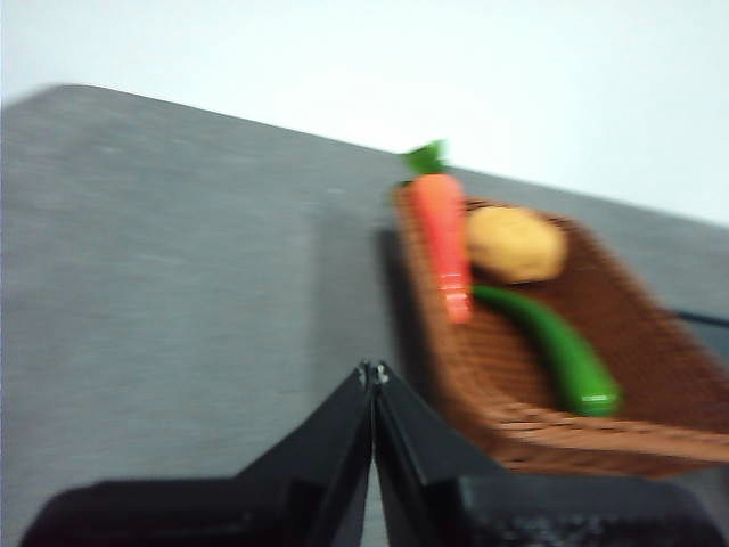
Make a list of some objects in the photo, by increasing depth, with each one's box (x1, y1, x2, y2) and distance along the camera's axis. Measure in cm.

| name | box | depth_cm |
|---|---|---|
| brown tray | [395, 189, 729, 476] | 33.6 |
| orange carrot | [408, 173, 473, 324] | 42.6 |
| yellow potato | [467, 207, 567, 284] | 42.8 |

